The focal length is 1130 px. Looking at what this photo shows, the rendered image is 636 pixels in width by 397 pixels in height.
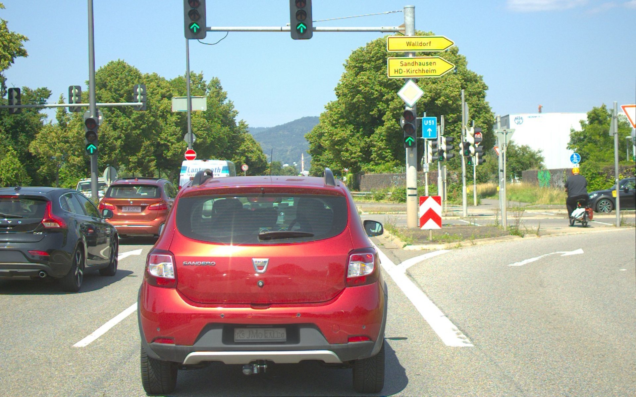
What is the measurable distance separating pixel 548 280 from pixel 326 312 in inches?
419

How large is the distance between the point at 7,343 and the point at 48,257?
3897mm

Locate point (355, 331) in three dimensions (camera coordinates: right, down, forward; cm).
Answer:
(26, 88, 732)

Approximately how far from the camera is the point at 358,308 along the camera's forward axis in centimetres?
734

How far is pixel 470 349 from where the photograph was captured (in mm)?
10294

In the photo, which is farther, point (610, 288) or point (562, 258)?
point (562, 258)

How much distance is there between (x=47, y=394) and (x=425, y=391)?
8.96ft

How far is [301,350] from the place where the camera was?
7508 millimetres

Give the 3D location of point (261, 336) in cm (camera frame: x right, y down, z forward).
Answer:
(-35, 91, 732)

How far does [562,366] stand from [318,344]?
290cm

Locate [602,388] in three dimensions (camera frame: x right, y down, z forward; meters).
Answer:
(2.09, 1.41, 8.31)

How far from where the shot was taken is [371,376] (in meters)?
7.37

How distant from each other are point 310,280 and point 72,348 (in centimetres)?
363

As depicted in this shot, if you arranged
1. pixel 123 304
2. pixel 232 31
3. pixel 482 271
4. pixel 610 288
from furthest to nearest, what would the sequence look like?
1. pixel 232 31
2. pixel 482 271
3. pixel 610 288
4. pixel 123 304

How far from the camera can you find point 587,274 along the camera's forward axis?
18525 mm

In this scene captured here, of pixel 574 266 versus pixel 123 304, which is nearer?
pixel 123 304

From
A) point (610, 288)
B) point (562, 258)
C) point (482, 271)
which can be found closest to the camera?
point (610, 288)

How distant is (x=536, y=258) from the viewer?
71.8ft

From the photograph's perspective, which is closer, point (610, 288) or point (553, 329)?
point (553, 329)

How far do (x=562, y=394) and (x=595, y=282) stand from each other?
9.45 metres

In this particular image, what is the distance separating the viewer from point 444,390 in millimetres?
7351

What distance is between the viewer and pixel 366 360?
7318 mm

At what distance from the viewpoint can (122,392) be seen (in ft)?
27.3
